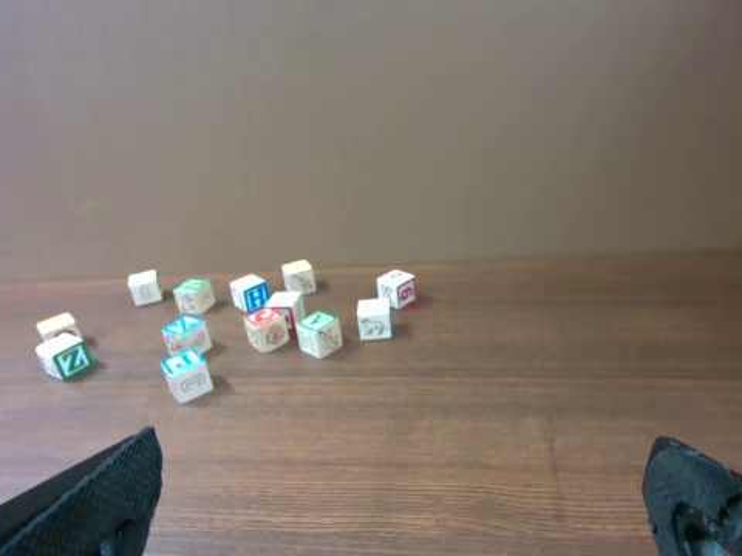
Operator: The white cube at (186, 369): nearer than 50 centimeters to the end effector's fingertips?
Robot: yes
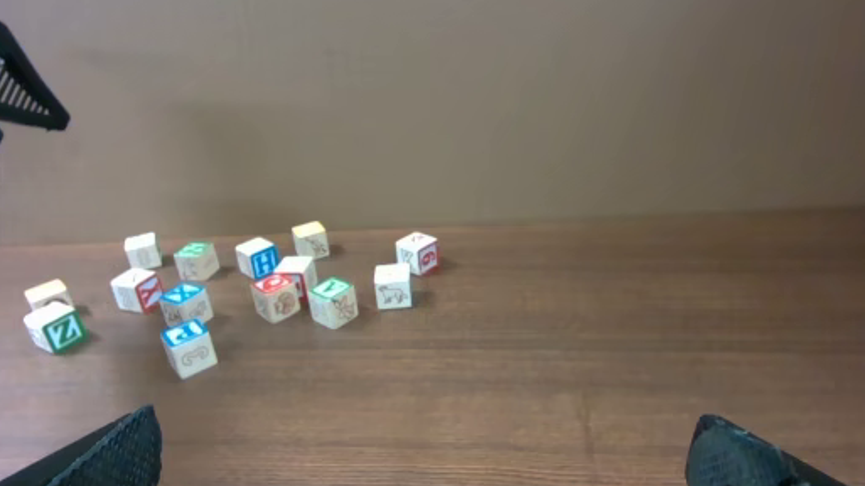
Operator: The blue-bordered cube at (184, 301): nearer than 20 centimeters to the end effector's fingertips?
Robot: no
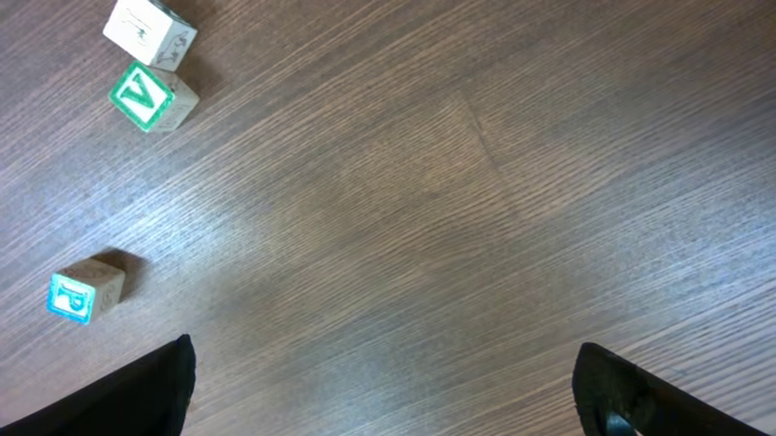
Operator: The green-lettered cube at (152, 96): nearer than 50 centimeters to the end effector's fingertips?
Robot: yes
